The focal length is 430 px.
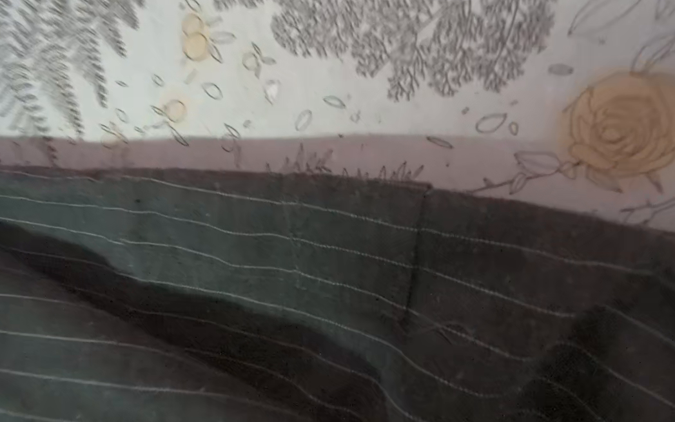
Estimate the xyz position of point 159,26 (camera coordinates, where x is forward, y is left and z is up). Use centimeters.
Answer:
(16.7, 7.1, 6.8)

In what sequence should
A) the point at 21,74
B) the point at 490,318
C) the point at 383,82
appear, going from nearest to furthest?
the point at 490,318 < the point at 383,82 < the point at 21,74

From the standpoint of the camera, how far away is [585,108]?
12.8 centimetres

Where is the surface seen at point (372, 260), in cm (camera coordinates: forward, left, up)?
(12.9, -1.0, -1.4)

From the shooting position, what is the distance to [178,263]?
14.8cm

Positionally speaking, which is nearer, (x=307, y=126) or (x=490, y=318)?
(x=490, y=318)

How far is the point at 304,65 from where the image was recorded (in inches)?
5.91

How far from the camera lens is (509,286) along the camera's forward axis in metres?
0.120

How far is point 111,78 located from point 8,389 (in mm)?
115

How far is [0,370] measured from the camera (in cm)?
14.0

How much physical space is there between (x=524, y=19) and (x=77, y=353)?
0.551 ft

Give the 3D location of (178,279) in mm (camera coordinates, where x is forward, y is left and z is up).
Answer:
(150, 57, -23)

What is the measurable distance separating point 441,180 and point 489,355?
0.050m

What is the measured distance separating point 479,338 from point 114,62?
0.167 metres

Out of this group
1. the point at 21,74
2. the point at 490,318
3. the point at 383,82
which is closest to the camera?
the point at 490,318

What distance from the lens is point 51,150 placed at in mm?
182

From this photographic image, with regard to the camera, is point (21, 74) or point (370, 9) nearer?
point (370, 9)

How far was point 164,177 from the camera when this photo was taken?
14.4 centimetres

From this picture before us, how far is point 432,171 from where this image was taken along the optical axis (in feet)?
0.456

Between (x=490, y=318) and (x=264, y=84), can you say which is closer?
(x=490, y=318)

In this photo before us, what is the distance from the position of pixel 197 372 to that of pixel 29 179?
10.4cm

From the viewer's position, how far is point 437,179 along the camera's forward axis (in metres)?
0.138

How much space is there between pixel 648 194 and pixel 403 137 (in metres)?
0.067
